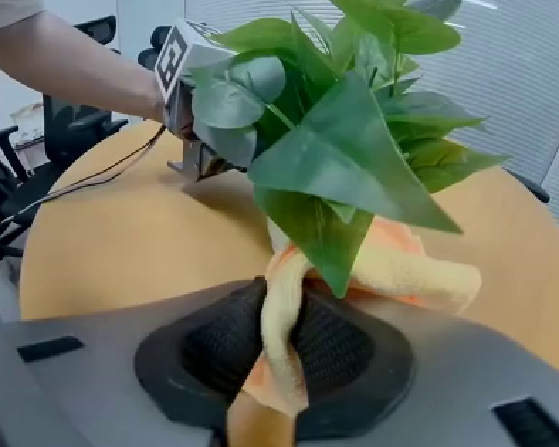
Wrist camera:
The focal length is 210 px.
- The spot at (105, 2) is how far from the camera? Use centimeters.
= 96.7
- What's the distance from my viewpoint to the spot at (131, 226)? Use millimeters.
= 235
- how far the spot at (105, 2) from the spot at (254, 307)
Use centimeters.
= 271.6
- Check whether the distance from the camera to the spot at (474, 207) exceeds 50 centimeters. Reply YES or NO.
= NO
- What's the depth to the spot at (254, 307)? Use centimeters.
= 10.3
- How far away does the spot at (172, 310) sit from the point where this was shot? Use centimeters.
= 7.7
